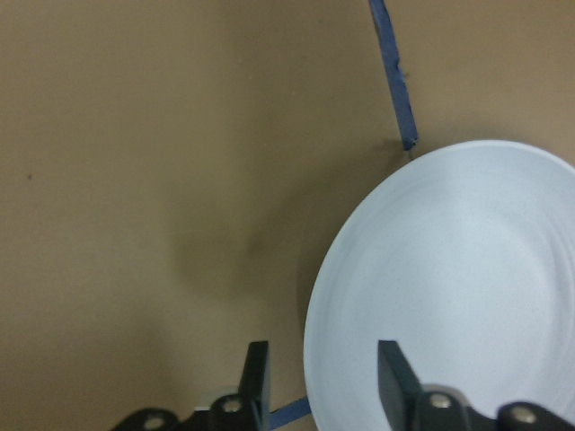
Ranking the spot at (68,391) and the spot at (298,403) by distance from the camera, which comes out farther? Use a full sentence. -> Of the two, the spot at (68,391) and the spot at (298,403), the farther is the spot at (298,403).
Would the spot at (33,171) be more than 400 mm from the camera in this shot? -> nope
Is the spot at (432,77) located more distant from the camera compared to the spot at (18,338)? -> yep
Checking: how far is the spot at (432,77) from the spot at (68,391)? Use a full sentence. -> The spot at (68,391) lies at a distance from the spot at (432,77) of about 240 mm.
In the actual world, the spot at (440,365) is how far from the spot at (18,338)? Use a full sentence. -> The spot at (18,338) lies at a distance from the spot at (440,365) of about 216 mm.
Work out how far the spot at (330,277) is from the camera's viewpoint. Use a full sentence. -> The picture puts the spot at (330,277) at a depth of 199 mm.
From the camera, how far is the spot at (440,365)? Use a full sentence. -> From where the picture was taken, the spot at (440,365) is about 238 mm away.
